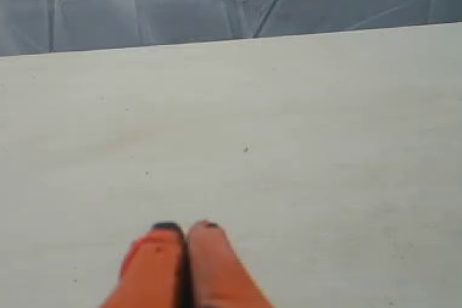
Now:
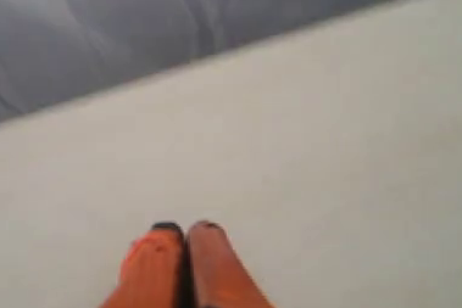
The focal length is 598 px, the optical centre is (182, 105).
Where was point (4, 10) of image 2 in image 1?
out of view
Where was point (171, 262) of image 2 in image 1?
on the gripper
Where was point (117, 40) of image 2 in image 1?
[165, 31]
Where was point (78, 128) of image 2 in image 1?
[121, 51]
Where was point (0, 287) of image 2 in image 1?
[29, 119]
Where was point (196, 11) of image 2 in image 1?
[237, 22]
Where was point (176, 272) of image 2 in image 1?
on the gripper
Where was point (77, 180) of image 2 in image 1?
[111, 75]
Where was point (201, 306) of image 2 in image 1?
on the gripper
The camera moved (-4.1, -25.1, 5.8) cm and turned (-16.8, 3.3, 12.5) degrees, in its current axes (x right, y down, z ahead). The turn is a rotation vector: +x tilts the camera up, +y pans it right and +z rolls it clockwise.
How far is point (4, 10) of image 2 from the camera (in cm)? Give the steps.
Same point in image 1: out of view, so can't triangulate
Depth ≈ 64.7 cm
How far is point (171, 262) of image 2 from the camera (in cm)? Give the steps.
Same point in image 1: it moves with the camera, so can't triangulate
Depth ≈ 9.7 cm
